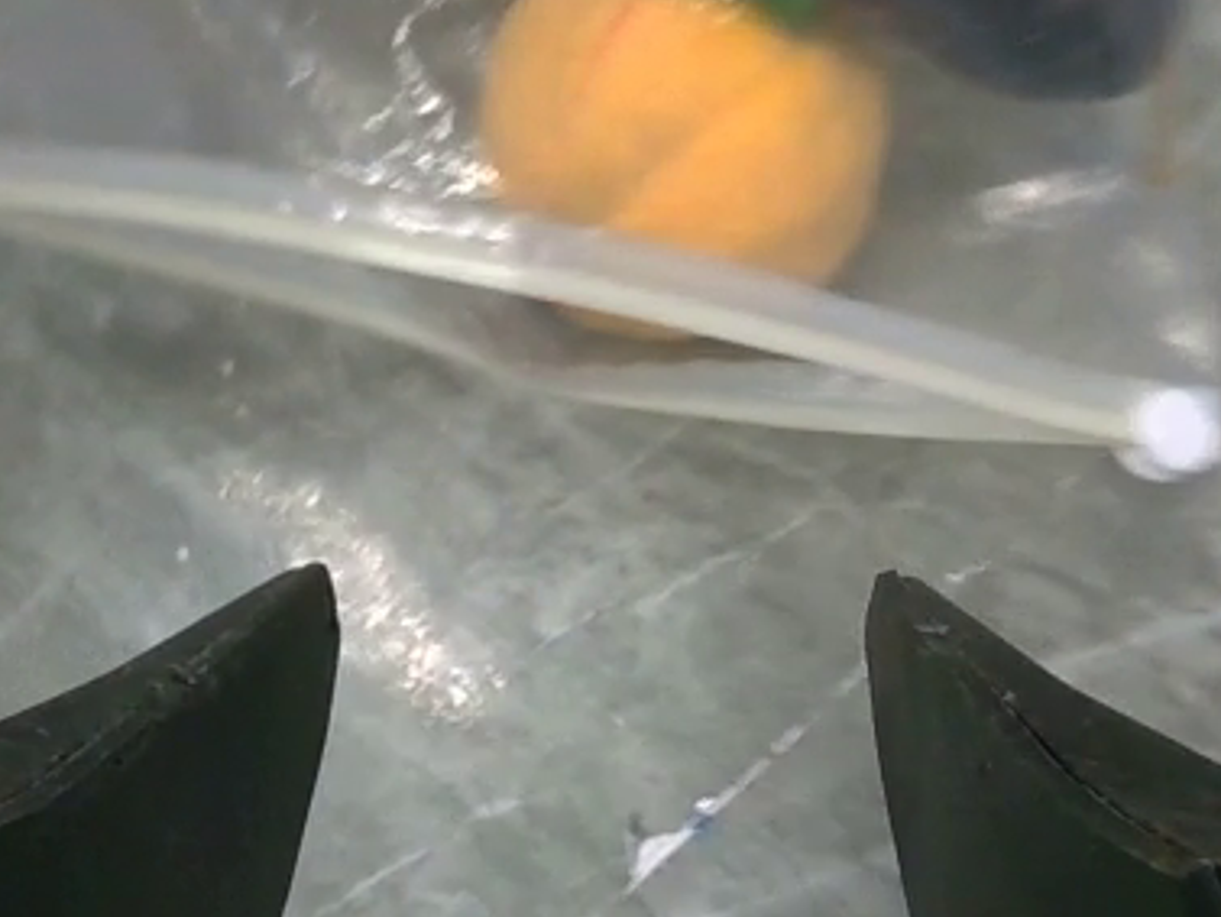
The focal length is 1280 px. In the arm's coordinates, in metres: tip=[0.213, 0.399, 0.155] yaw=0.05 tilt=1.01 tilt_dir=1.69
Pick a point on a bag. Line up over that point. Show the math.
Bag: pixel (633, 43)
Going straight down, the gripper lands at: (691, 612)
Offset right in the image ≈ -0.002 m
Offset up in the image ≈ 0.093 m
Image right, in the arm's axes = (cos(yaw), sin(yaw)) = (cos(0.05), sin(0.05)) = (0.999, 0.050)
Image up, in the arm's axes = (-sin(yaw), cos(yaw)) = (-0.050, 0.999)
Move = offset right · image right + offset up · image up = -0.002 · (0.999, 0.050) + 0.093 · (-0.050, 0.999) = (-0.007, 0.093) m
Target = tip + move = (0.213, 0.399) + (-0.007, 0.093) = (0.206, 0.492) m
Length of the move = √((-0.007)² + 0.093²) = 0.093 m
Lined up before moving (within 0.02 m)? 0.093 ≥ 0.02, so no
